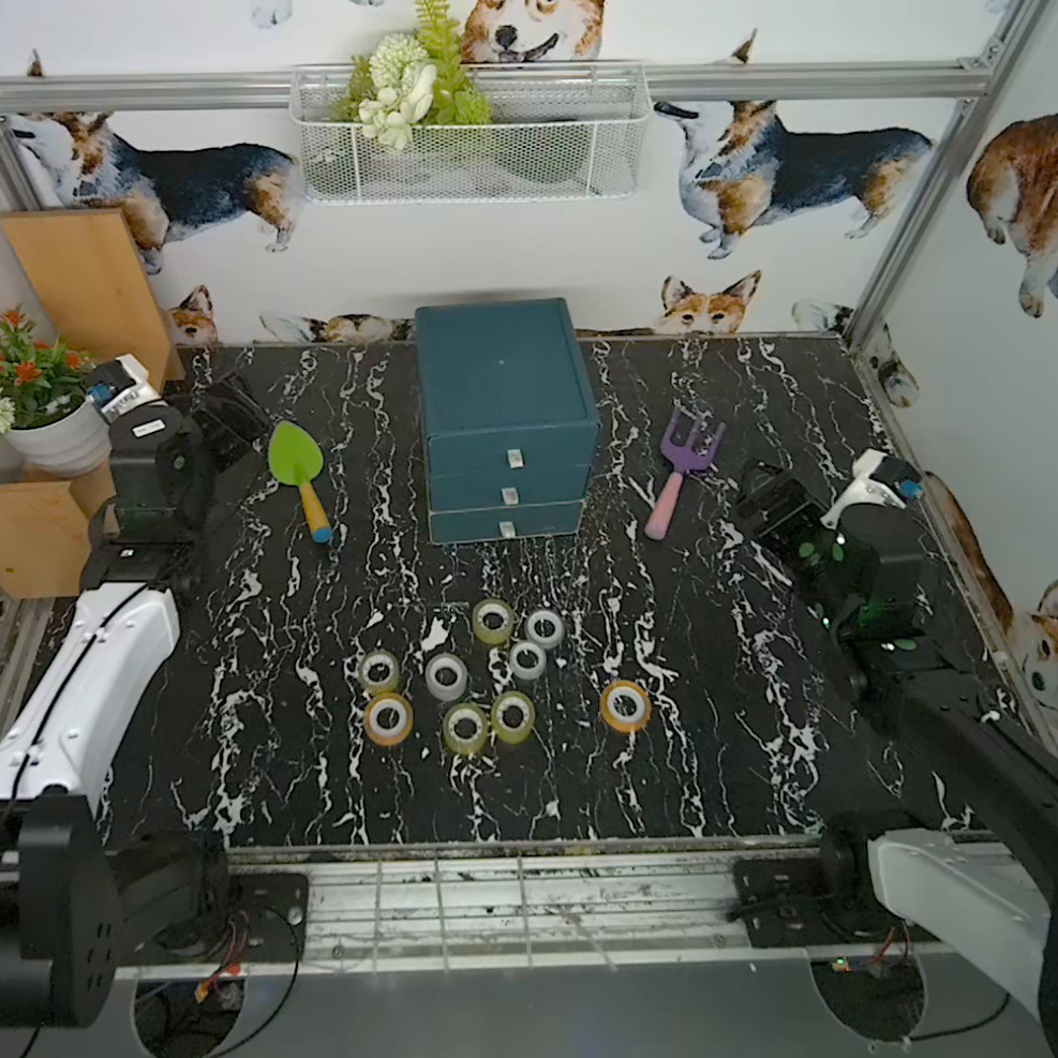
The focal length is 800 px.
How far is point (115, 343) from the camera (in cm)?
114.4
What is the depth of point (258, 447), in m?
1.12
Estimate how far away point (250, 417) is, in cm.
77.8
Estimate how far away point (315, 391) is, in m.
1.19
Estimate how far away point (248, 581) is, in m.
0.99
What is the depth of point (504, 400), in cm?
87.0
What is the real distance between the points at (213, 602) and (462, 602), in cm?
30.1
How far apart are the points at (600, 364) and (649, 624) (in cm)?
42.2
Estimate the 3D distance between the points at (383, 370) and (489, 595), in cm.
40.6
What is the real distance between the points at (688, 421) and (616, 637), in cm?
35.0
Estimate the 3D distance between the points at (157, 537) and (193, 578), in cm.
5.1
